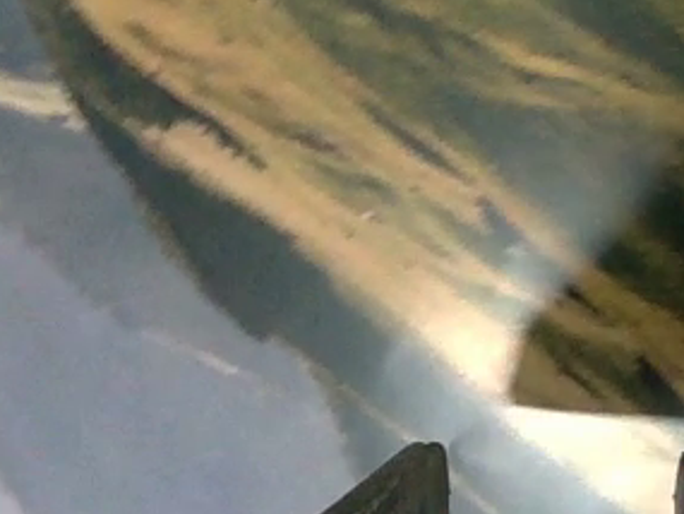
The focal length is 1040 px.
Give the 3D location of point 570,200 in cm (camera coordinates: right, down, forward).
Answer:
(3.1, -0.8, 14.1)

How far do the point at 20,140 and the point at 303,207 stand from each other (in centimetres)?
5.8

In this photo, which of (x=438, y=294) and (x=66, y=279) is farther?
(x=66, y=279)

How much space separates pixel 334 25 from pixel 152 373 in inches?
3.15

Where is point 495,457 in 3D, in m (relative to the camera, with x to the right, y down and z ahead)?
(0.024, 0.032, 0.164)

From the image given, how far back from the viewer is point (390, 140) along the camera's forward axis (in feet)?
0.507

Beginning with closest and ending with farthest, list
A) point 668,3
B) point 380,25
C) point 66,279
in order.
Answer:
point 668,3, point 380,25, point 66,279

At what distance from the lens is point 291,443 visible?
18.9cm

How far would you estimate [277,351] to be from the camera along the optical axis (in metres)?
0.183

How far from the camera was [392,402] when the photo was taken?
0.565 ft

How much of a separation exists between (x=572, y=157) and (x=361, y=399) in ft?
0.195

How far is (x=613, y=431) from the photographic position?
0.490 ft

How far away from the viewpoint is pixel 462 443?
16.7 cm

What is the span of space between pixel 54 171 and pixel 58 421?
5.5cm

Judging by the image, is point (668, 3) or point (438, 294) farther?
point (438, 294)

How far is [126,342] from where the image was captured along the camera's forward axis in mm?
203

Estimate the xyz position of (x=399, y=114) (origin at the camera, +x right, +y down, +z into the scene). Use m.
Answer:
(0.009, -0.020, 0.152)

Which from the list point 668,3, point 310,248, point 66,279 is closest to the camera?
point 668,3

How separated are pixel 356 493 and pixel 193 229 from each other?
7.3 centimetres

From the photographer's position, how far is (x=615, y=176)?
0.136 metres

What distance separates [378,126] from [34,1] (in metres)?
0.064

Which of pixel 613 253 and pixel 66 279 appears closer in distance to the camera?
pixel 613 253

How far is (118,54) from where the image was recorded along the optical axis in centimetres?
17.9
